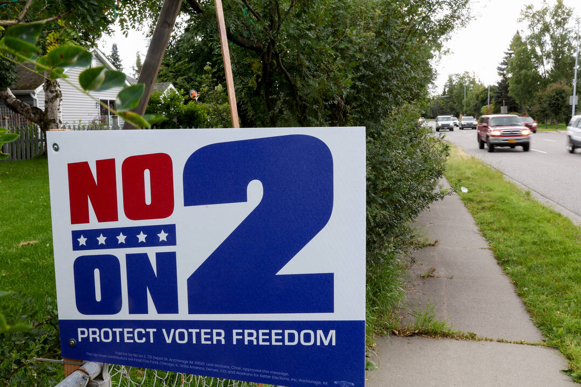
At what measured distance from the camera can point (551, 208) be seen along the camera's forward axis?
8.87 metres

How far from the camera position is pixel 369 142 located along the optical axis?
4392mm

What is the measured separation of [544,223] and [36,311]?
7.06 metres

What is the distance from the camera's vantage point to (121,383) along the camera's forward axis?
302cm

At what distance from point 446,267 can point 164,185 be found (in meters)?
4.65

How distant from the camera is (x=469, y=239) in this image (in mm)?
7023

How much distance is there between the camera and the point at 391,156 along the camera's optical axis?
14.0 feet

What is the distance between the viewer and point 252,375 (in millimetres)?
1690

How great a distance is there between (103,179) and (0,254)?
486 cm

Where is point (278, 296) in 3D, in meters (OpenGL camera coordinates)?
(-0.04, -0.32, -1.66)

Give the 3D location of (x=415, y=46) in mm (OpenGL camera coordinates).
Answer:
(1311, 1542, -5493)

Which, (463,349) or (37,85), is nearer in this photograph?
(463,349)

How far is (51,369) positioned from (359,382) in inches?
45.7

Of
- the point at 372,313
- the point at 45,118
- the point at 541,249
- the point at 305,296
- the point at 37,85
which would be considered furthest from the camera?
the point at 37,85

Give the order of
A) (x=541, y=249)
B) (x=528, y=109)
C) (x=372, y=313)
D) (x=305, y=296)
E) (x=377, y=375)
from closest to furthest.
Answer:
(x=305, y=296) → (x=377, y=375) → (x=372, y=313) → (x=541, y=249) → (x=528, y=109)

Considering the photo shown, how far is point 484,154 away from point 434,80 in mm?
12272

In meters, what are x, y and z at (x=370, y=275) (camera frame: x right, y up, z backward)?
(0.66, -0.68, -4.33)

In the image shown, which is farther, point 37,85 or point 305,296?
point 37,85

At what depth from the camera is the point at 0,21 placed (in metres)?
1.61

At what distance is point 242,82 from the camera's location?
4.79 m

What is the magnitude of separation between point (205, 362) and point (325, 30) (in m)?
3.01

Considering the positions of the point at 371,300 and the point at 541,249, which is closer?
the point at 371,300

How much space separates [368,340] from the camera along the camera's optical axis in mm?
3804
